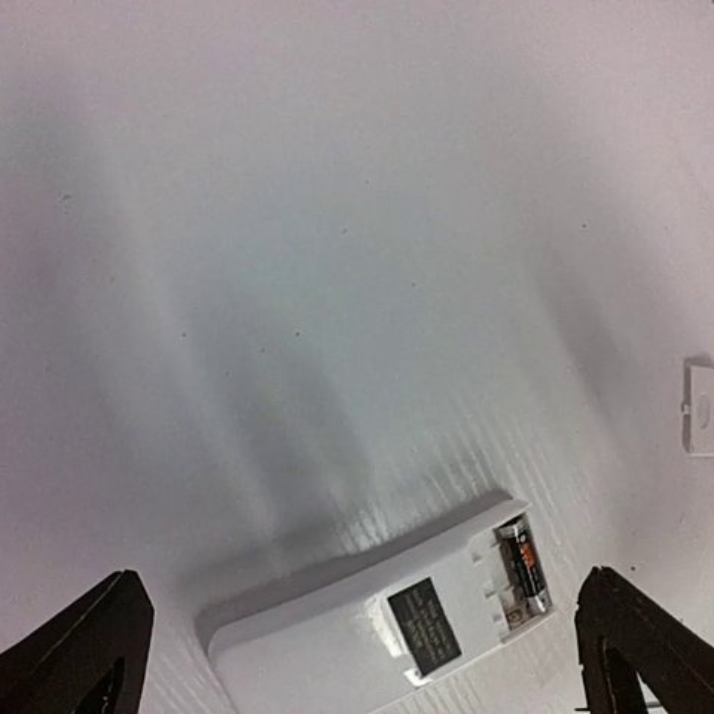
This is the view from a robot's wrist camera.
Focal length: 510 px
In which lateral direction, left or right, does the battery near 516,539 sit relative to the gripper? Right
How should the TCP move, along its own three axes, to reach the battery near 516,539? 60 mm to the right / 56 mm down / 71 mm forward
